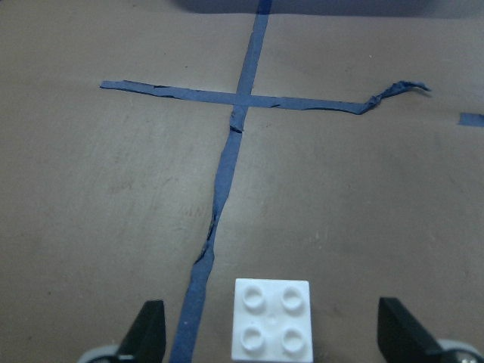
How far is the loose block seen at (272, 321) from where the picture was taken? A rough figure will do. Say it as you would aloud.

Fourteen centimetres

